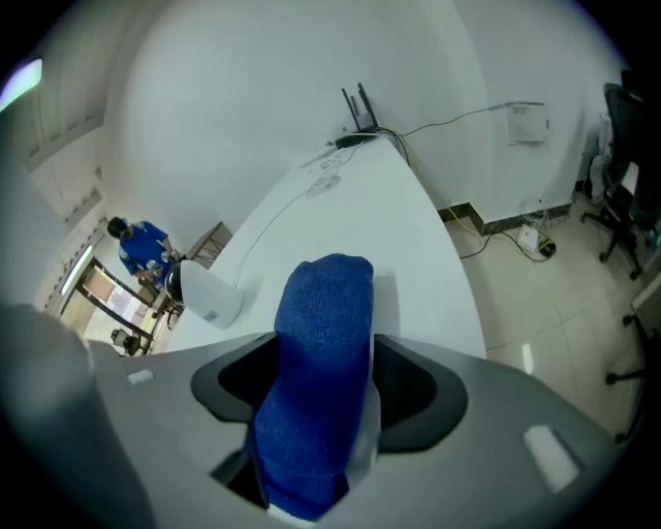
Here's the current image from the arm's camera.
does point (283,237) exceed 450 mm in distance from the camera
No.
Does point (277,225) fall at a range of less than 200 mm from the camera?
No.
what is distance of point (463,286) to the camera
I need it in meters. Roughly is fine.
0.10 m.
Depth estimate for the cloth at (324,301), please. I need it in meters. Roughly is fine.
0.09 m.
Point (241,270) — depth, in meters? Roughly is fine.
0.30 m.
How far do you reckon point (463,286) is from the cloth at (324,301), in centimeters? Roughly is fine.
11 cm.
